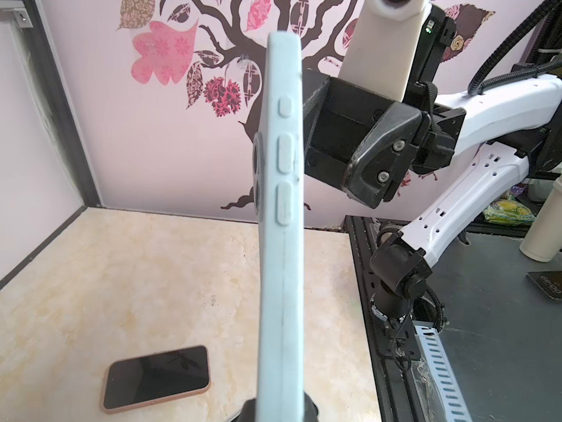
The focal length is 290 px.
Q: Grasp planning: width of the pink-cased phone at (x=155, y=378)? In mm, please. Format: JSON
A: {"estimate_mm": 72}
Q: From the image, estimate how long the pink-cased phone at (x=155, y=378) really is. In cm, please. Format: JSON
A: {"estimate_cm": 15.0}
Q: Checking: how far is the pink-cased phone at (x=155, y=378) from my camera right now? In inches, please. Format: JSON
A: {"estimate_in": 17.4}
